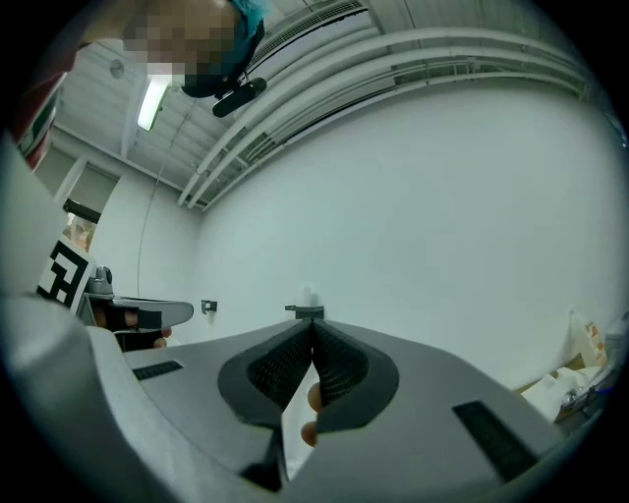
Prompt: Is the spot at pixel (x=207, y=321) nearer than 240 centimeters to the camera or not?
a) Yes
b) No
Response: a

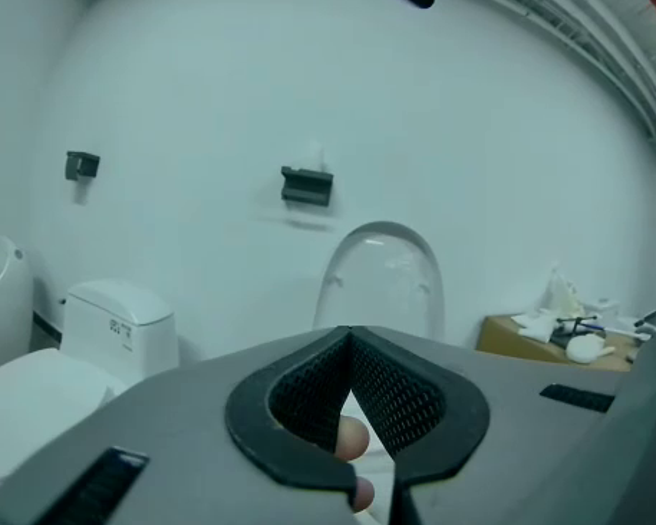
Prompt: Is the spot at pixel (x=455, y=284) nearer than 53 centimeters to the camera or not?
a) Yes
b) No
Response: b

